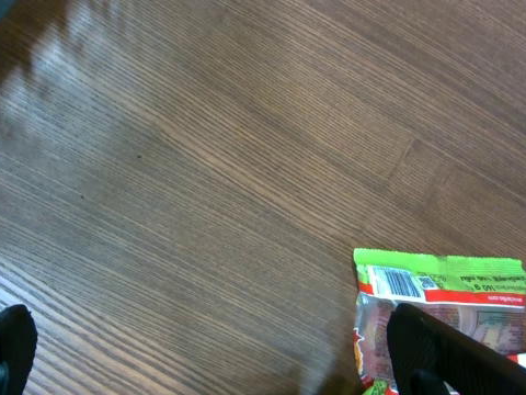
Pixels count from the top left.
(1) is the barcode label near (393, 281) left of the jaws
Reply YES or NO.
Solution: NO
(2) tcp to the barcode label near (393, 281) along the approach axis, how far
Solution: about 0.132 m
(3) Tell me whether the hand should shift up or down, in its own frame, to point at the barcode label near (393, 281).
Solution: down
